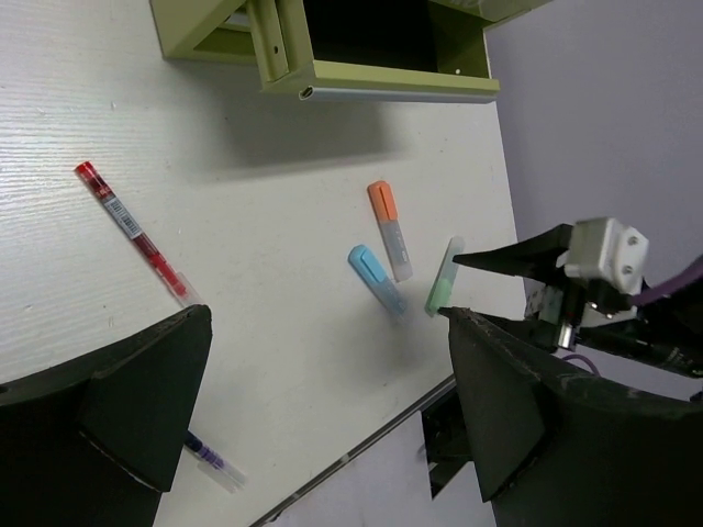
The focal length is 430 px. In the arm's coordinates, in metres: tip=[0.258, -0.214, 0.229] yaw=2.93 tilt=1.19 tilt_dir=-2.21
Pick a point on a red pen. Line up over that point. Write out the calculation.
Red pen: at (181, 290)
Spot straight below the gripper: (116, 316)
Error right in the image ≈ 0.044 m
Error up in the image ≈ 0.021 m
Image right, in the arm's axes = (cos(yaw), sin(yaw)) = (cos(2.93), sin(2.93)) = (-0.978, 0.210)
Image up, in the arm's axes = (-sin(yaw), cos(yaw)) = (-0.210, -0.978)
Move = error right × image right + error up × image up = 0.044 × (-0.978, 0.210) + 0.021 × (-0.210, -0.978) = (-0.047, -0.011) m
New position = tip + move = (0.258, -0.214) + (-0.047, -0.011) = (0.211, -0.225) m
Distance to move = √((-0.047)² + (-0.011)²) = 0.048 m
Already lined up (within 0.02 m)? 0.048 ≥ 0.02, so no
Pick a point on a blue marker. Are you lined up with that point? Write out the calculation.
Blue marker: at (363, 258)
Spot straight below the gripper: (116, 316)
Error right in the image ≈ 0.230 m
Error up in the image ≈ 0.063 m
Image right, in the arm's axes = (cos(yaw), sin(yaw)) = (cos(2.93), sin(2.93)) = (-0.978, 0.210)
Image up, in the arm's axes = (-sin(yaw), cos(yaw)) = (-0.210, -0.978)
Move = error right × image right + error up × image up = 0.230 × (-0.978, 0.210) + 0.063 × (-0.210, -0.978) = (-0.238, -0.013) m
New position = tip + move = (0.258, -0.214) + (-0.238, -0.013) = (0.020, -0.227) m
Distance to move = √((-0.238)² + (-0.013)²) = 0.238 m
Lined up (within 0.02 m)? 0.238 ≥ 0.02, so no
